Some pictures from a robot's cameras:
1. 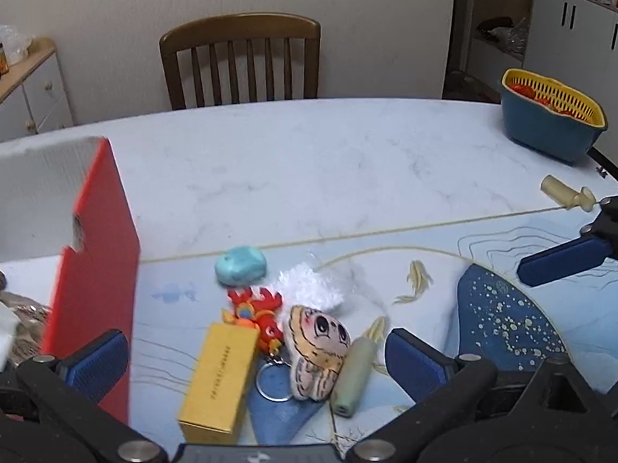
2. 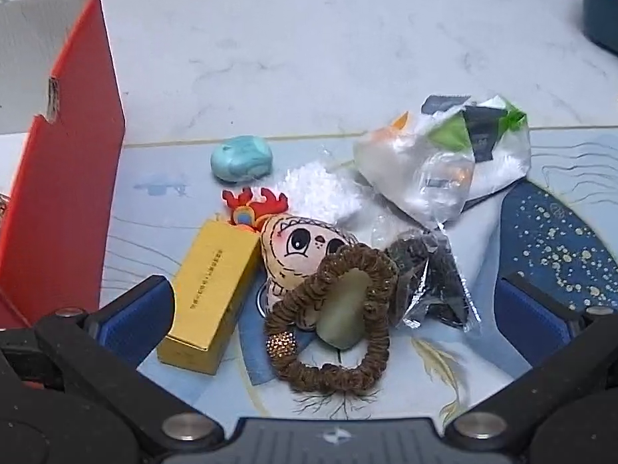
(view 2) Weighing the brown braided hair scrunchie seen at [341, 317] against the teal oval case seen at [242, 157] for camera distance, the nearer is the brown braided hair scrunchie.
